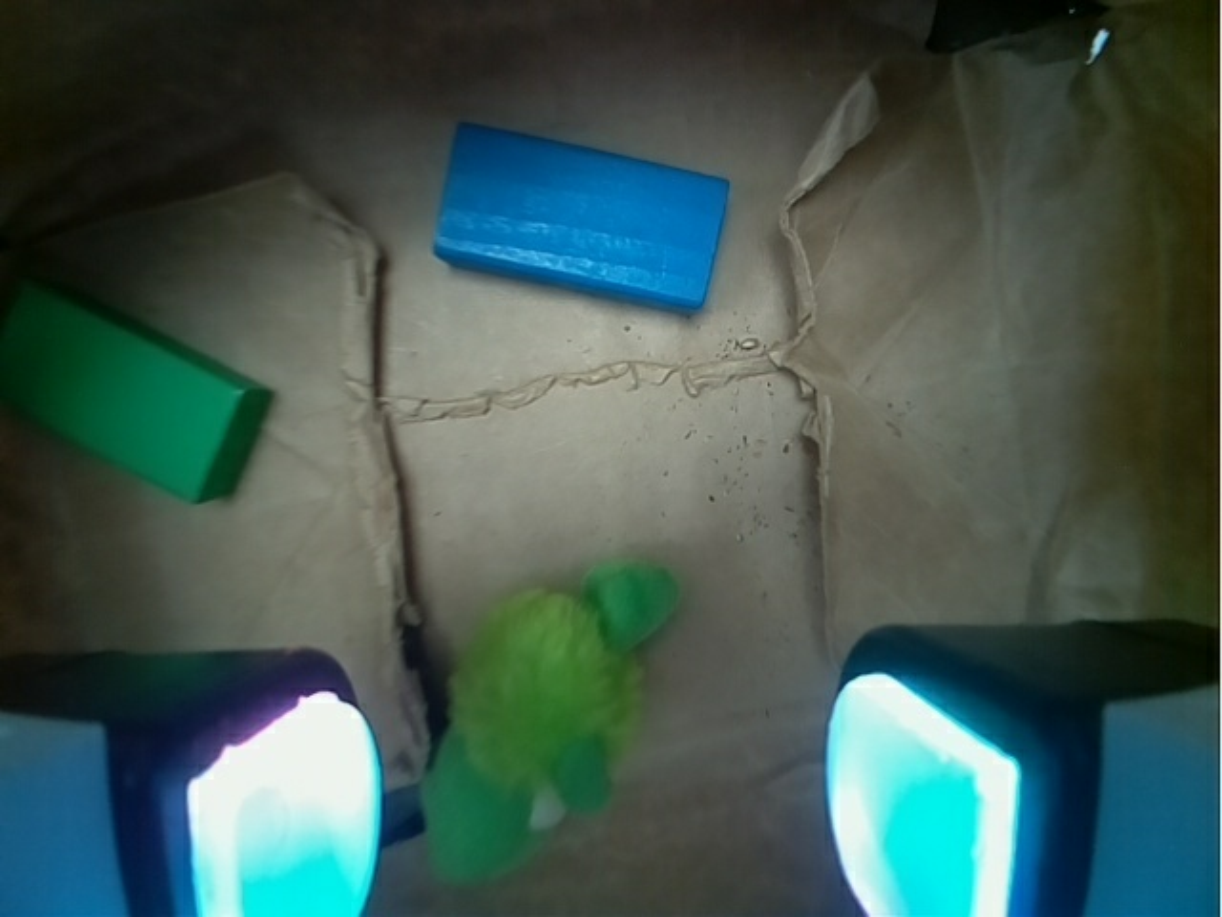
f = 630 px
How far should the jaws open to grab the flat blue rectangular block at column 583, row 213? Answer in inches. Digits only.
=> 1.2
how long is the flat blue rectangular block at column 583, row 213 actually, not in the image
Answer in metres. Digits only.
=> 0.062
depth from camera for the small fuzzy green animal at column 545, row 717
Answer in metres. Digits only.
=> 0.126
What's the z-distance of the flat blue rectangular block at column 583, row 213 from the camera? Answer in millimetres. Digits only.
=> 138
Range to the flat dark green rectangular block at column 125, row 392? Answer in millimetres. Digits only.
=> 140
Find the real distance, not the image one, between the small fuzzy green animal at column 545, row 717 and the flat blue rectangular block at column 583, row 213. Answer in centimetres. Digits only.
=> 10.7
